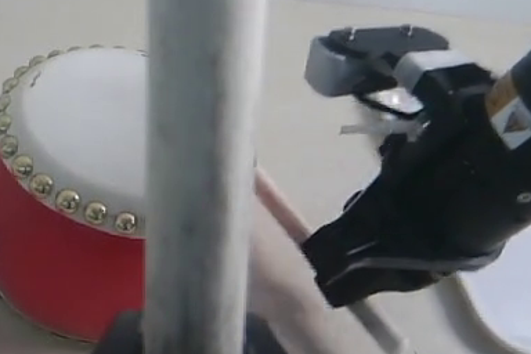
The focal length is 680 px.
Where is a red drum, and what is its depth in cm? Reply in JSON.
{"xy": [54, 231], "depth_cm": 28.2}
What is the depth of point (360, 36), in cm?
34.9
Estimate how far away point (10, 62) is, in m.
0.495
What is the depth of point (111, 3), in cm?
58.9
